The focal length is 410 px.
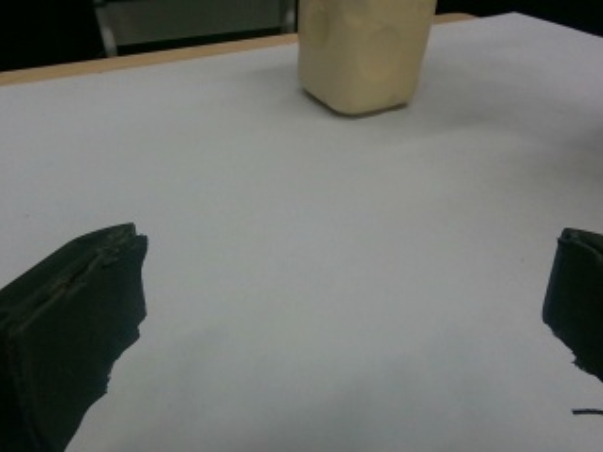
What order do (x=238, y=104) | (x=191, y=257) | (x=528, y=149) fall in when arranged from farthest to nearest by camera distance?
(x=238, y=104), (x=528, y=149), (x=191, y=257)

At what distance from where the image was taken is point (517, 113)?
13.60 inches

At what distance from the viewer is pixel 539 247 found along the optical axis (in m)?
0.22

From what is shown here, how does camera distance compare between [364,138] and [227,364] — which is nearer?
[227,364]

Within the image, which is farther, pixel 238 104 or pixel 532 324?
pixel 238 104

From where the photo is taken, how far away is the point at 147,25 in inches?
61.34

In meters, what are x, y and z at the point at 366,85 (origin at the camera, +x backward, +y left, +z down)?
(-0.305, -0.049, -0.105)

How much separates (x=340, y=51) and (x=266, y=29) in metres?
1.72

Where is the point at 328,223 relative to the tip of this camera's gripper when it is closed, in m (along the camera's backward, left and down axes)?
(-0.113, -0.004, -0.009)

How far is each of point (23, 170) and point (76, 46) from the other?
1455mm

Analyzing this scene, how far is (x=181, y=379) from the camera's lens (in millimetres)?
154

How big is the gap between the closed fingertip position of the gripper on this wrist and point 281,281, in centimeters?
8.4

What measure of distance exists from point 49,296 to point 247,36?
1940mm

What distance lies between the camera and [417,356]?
165mm

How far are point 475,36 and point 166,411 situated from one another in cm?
54.9

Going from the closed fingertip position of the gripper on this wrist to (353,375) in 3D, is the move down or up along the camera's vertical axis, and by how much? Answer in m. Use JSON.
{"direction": "down", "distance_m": 0.050}

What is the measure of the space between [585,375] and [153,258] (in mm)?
195

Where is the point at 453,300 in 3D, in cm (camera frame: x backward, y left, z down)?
(-18.8, -7.0, 3.4)

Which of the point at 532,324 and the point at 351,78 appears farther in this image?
the point at 351,78

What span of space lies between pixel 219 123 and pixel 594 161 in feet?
0.91

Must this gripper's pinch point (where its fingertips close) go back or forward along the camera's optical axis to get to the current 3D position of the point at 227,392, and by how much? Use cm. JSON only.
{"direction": "forward", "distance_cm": 3.7}

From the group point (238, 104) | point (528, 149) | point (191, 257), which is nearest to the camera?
point (191, 257)

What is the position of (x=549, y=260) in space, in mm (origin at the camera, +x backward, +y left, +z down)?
(-209, -128, 18)

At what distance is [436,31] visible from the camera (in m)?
0.53

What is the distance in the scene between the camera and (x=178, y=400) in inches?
5.83

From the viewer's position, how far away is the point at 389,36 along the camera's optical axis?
0.941ft

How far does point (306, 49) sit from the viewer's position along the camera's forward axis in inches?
12.80
